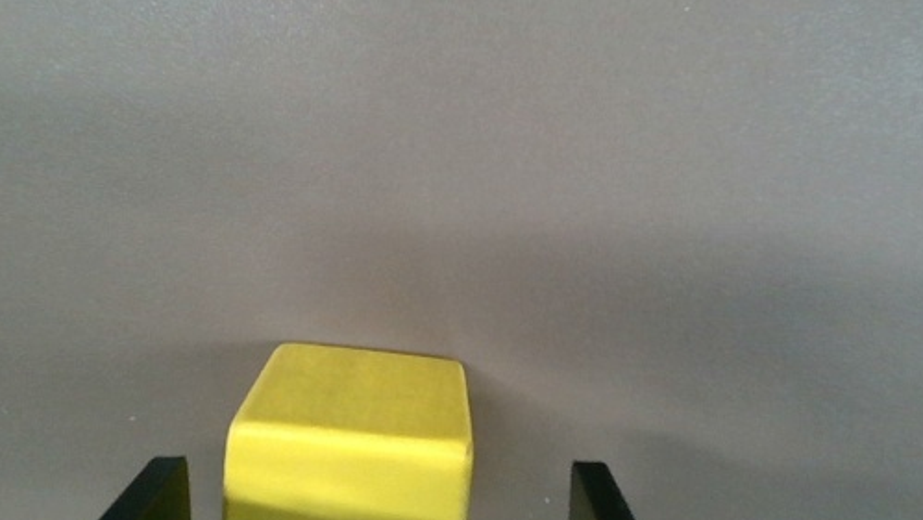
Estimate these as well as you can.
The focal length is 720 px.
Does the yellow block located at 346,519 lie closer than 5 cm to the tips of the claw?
Yes
